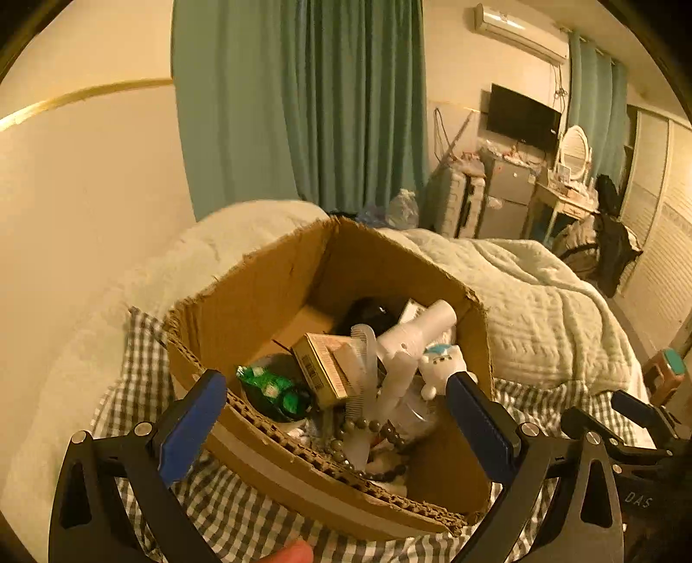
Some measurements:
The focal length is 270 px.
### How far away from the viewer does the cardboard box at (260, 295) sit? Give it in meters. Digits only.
0.240

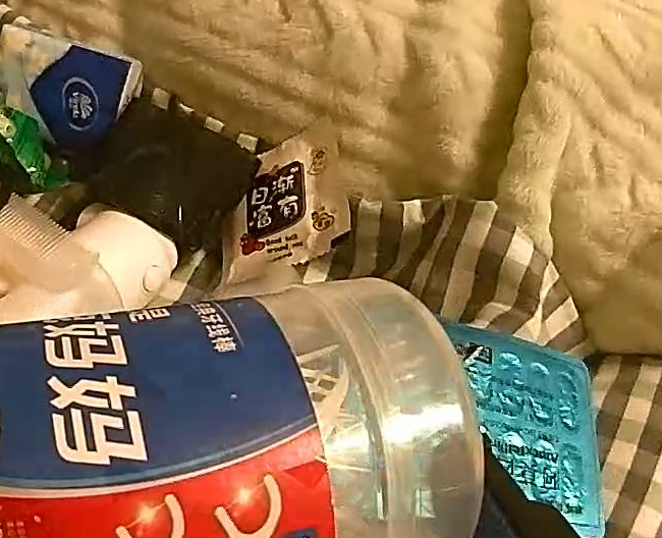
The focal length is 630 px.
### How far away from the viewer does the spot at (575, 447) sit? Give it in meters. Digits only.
0.188

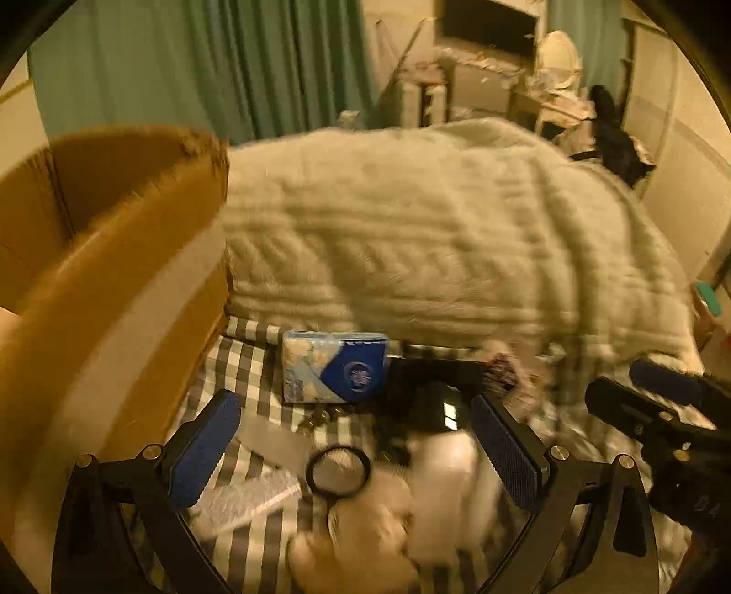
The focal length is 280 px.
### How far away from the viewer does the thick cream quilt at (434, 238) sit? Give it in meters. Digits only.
0.170

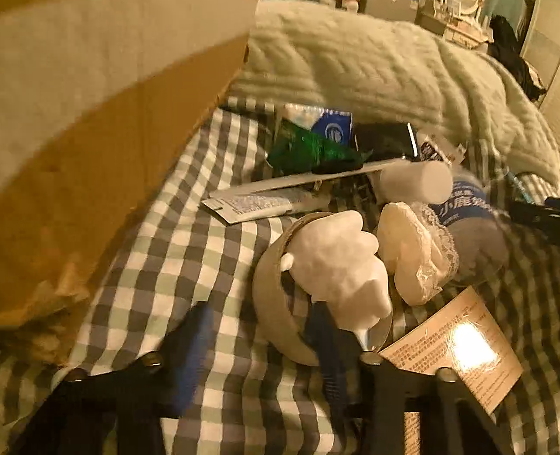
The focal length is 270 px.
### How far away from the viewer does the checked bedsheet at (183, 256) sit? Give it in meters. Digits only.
0.125

